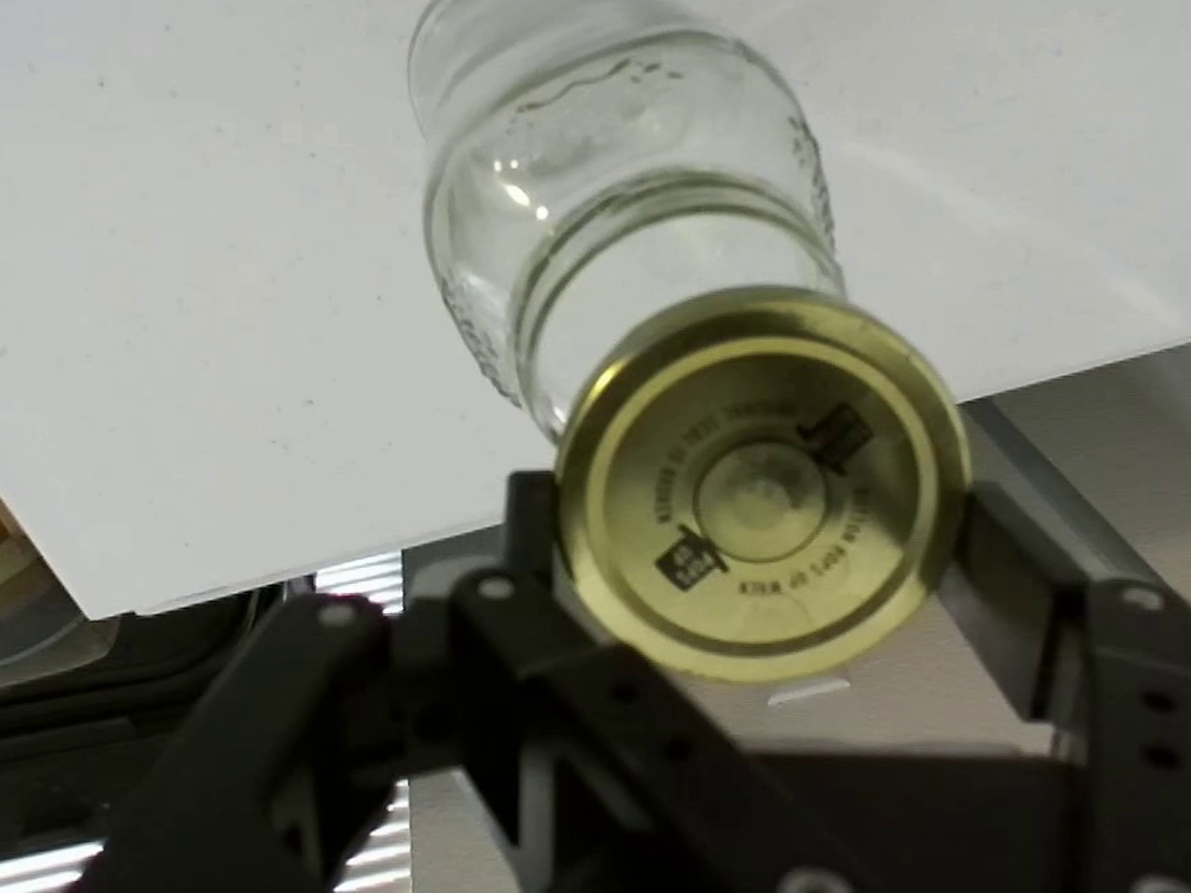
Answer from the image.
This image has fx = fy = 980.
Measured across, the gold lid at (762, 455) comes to 6.3 centimeters.
